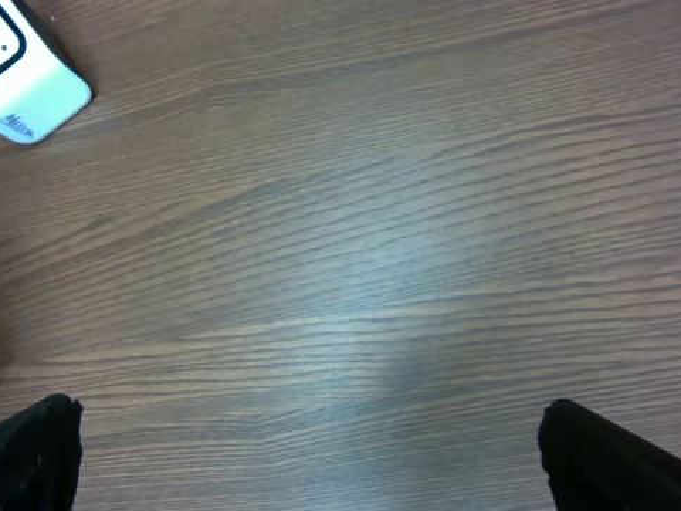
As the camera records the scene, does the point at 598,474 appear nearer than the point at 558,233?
Yes

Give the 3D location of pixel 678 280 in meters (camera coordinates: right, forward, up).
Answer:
(0.250, 0.348, -0.018)

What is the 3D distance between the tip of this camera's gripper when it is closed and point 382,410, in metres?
0.285

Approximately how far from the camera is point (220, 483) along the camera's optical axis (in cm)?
37.3

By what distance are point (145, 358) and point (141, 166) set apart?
0.174 metres

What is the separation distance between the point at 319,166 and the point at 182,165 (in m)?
0.127

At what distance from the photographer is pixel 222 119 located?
1.352ft

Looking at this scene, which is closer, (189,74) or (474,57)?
(474,57)

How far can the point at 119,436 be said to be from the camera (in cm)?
38.9

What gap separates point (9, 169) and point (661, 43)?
1.935 feet

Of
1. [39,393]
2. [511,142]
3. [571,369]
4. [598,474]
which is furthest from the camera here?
[39,393]

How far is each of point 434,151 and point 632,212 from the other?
15.7cm

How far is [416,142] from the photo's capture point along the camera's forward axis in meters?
0.386

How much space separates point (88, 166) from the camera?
424mm

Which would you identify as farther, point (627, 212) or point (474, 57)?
point (474, 57)

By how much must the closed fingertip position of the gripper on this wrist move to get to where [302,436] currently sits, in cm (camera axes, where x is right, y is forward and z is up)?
(-2.7, 27.4, -11.1)

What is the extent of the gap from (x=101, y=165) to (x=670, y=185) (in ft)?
1.580

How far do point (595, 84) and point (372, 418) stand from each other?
32.0 cm

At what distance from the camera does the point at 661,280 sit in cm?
35.0

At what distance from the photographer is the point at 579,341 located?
35.2 cm

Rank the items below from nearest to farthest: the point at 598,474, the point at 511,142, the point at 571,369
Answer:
the point at 598,474 < the point at 571,369 < the point at 511,142

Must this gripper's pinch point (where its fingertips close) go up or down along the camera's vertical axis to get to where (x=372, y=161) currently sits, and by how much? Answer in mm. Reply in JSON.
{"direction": "up", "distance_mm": 114}

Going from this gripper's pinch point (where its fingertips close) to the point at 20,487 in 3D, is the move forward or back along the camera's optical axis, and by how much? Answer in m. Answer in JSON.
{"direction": "back", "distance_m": 0.019}

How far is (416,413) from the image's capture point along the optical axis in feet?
1.182

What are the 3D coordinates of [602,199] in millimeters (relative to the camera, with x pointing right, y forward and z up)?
(202, 362, 43)

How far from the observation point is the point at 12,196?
0.431m

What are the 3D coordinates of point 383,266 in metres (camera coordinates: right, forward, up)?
(0.035, 0.377, -0.009)
